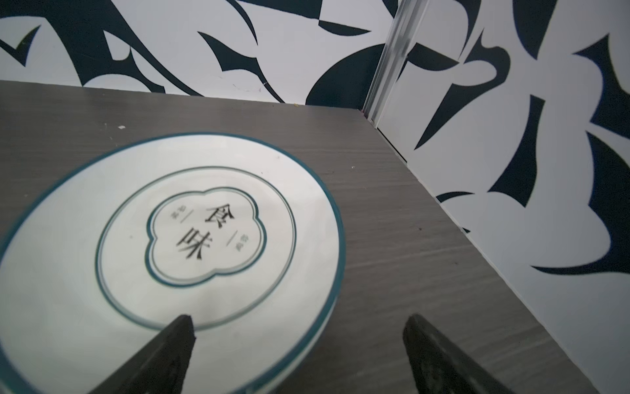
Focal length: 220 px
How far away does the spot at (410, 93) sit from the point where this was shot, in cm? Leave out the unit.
40.2
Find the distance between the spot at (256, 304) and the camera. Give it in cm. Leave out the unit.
13.3
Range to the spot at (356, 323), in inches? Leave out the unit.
6.6
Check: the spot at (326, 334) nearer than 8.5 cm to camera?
no
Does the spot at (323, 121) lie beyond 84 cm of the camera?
no
